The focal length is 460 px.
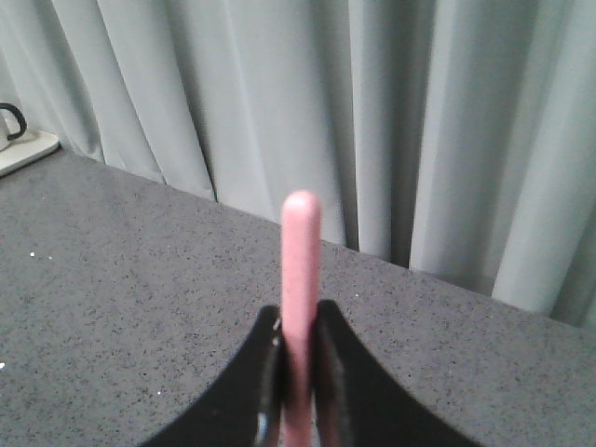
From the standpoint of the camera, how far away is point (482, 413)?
1.168 feet

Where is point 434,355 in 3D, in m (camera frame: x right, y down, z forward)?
(0.121, 0.124, 0.401)

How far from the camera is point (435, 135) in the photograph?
407 millimetres

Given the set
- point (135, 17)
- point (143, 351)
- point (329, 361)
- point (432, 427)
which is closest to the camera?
point (432, 427)

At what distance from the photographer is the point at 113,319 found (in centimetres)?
46.1

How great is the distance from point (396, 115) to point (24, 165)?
61.4 centimetres

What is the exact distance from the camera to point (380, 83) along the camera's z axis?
1.346 feet

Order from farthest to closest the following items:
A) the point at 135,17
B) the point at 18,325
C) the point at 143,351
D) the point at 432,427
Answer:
the point at 135,17 > the point at 18,325 > the point at 143,351 > the point at 432,427

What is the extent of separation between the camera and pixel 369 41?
388mm

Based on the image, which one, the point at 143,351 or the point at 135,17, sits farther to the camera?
the point at 135,17

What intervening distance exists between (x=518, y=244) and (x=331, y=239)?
20.1 cm

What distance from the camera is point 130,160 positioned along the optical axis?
0.682 metres

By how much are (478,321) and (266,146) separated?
0.277 meters

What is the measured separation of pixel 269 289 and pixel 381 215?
0.143 meters

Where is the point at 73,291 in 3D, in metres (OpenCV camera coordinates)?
(-0.240, 0.084, 0.499)

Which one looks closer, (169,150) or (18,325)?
(18,325)

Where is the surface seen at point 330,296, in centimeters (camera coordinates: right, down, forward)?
(3.6, 8.5, 46.6)

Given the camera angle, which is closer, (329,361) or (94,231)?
(329,361)

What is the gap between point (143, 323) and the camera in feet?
1.489

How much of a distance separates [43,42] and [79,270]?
34.3cm

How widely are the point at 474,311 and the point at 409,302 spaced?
6.0 centimetres

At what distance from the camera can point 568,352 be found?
39.5 cm

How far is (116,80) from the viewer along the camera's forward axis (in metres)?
0.588
